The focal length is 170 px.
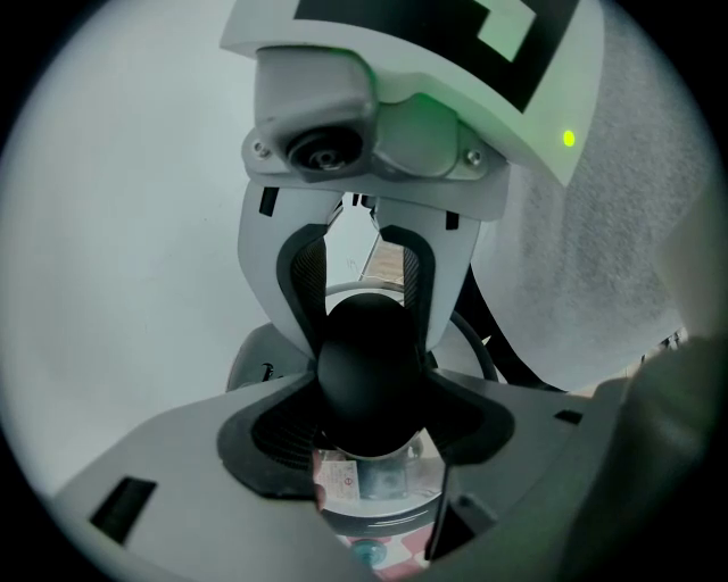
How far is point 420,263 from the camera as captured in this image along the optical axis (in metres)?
0.094

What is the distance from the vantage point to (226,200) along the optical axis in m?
0.298

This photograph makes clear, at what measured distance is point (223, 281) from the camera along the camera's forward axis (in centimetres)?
33.6

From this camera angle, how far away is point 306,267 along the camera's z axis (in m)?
0.103

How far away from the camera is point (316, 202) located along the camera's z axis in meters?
0.071

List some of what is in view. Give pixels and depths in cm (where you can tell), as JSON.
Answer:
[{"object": "small sticker", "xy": [339, 479]}, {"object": "round black knob", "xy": [369, 371], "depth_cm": 8.2}]

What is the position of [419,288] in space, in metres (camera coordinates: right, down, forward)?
(0.033, 0.000, 0.102)

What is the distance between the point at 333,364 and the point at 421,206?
0.297 feet

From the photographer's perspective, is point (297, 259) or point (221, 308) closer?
point (297, 259)

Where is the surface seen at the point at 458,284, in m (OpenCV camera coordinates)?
(0.057, -0.002, 0.097)

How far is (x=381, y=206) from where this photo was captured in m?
0.075

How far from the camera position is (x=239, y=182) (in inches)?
12.25

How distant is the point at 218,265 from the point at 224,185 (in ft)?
0.587

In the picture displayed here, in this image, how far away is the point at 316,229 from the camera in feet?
0.255

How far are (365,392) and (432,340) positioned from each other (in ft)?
0.188

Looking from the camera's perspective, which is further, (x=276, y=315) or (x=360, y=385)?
(x=276, y=315)

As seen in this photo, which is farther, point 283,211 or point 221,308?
point 221,308
